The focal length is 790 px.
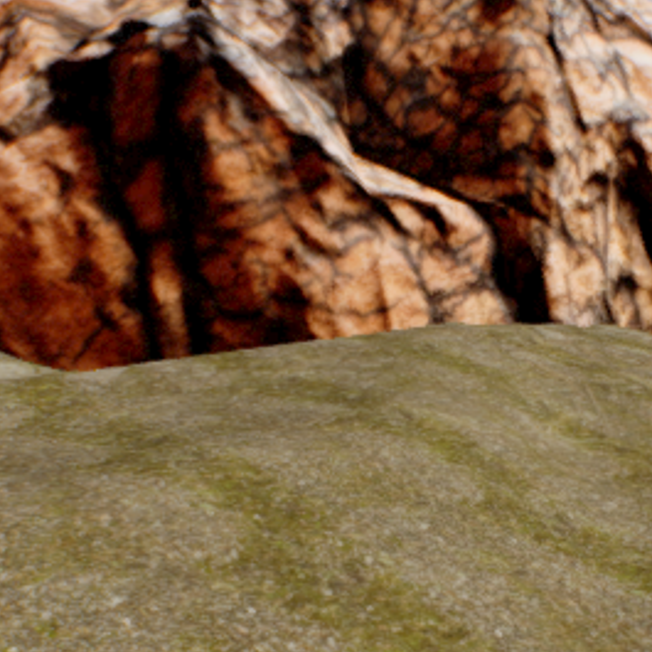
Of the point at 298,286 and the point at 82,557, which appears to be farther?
the point at 298,286

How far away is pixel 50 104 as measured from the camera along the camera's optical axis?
2362 centimetres

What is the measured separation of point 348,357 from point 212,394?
2.91 metres

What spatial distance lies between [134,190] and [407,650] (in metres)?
18.6

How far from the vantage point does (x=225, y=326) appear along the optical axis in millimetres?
20989

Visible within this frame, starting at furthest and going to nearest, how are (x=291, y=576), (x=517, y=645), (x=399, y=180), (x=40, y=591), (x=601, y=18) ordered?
(x=601, y=18), (x=399, y=180), (x=291, y=576), (x=40, y=591), (x=517, y=645)

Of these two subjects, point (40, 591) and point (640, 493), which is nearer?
point (40, 591)

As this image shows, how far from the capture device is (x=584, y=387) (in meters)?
14.4

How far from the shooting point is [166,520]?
7364 mm

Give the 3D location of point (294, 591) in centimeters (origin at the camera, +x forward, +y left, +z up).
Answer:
(631, 28, -215)

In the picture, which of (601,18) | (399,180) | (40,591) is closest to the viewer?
(40,591)

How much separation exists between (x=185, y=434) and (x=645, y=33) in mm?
20397

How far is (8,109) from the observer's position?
23.9 meters

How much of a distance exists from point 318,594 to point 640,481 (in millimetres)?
5851

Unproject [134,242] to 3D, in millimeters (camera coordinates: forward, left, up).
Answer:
(22122, 4547, 1820)

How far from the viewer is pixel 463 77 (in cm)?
2300

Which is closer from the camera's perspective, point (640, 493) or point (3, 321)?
point (640, 493)

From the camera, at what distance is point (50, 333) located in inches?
883

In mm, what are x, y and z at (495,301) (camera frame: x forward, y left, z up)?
(20629, -4415, 623)

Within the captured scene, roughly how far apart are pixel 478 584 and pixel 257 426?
5.05m

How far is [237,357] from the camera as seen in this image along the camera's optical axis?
1545 cm

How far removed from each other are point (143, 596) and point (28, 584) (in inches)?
32.9

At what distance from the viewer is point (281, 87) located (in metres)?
22.3
